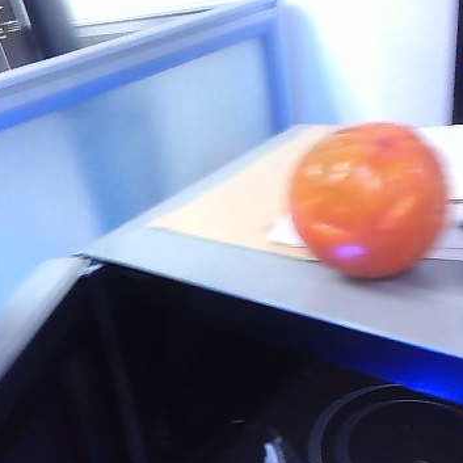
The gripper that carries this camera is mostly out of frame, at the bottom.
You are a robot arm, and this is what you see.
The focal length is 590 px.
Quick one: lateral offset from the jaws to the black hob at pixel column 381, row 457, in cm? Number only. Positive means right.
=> 17.1
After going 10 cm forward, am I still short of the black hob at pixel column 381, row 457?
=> Yes.
